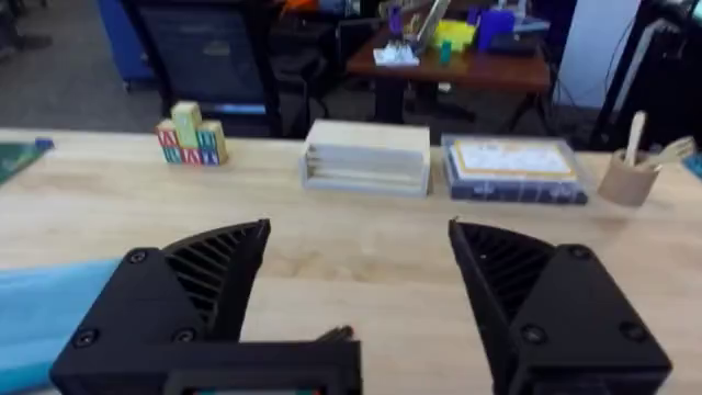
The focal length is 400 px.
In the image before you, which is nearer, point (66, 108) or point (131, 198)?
point (131, 198)

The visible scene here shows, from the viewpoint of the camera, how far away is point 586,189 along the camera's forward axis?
21.40 inches

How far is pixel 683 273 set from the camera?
1.495 feet

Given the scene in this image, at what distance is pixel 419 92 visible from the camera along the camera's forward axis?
259.7 centimetres

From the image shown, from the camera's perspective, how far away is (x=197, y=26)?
4.368ft

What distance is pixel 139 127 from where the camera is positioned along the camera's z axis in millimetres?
2395

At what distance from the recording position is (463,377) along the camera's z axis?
35.3 cm

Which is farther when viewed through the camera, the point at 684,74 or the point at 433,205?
the point at 684,74

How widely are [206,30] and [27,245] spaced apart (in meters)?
1.044

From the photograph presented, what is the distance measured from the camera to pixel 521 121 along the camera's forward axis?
246.4cm

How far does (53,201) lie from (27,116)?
2.558 metres

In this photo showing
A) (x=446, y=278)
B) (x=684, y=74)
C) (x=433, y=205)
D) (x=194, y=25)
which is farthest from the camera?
(x=684, y=74)

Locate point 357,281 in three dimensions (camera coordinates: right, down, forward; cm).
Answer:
(0.1, 9.9, 44.3)

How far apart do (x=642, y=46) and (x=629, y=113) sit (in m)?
0.381

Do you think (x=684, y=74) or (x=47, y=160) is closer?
(x=47, y=160)

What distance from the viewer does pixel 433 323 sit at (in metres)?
0.399

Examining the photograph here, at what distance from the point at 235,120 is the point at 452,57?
33.60 inches

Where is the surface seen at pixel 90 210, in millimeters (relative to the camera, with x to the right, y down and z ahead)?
(-358, 25, 541)

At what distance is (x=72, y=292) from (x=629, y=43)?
100.89 inches

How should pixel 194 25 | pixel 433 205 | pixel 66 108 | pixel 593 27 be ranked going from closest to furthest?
pixel 433 205
pixel 194 25
pixel 593 27
pixel 66 108

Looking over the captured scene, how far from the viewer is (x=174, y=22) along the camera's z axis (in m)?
1.334

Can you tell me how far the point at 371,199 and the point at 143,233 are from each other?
0.299 meters

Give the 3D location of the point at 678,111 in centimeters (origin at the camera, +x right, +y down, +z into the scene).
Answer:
(148.7, -37.1, 185.1)
